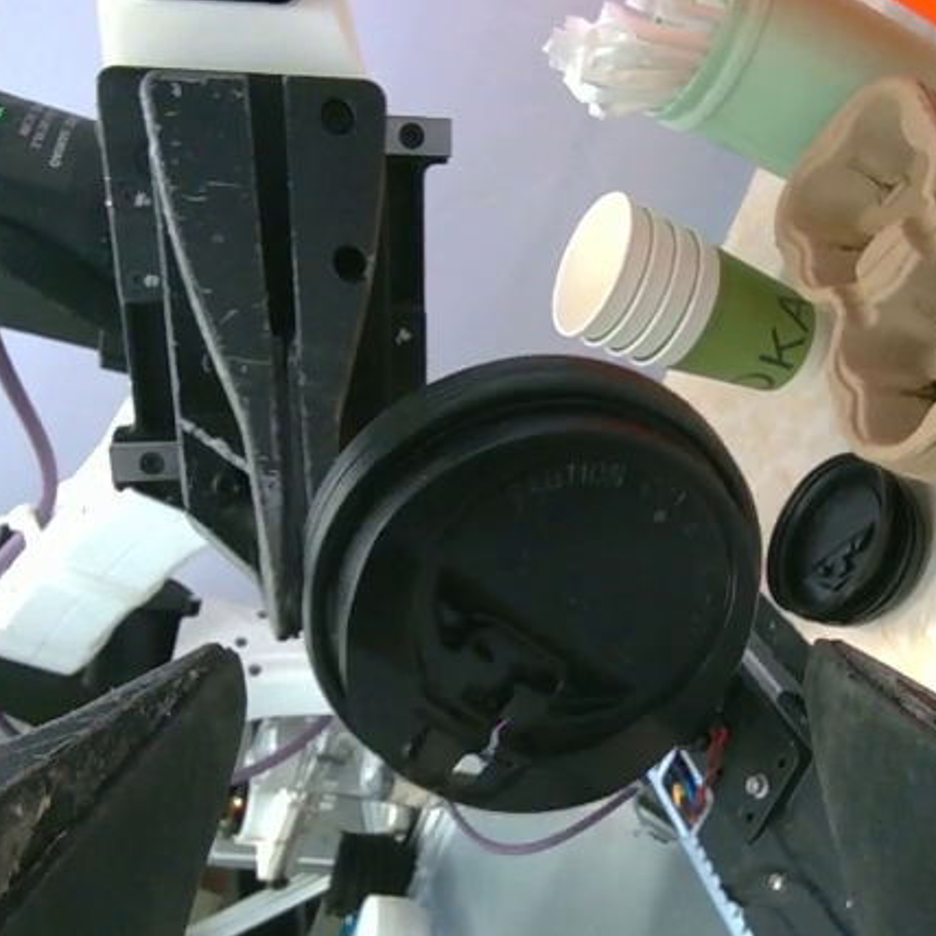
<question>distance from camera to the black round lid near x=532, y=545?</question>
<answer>15.0 cm</answer>
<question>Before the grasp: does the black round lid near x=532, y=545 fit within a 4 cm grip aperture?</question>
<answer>no</answer>
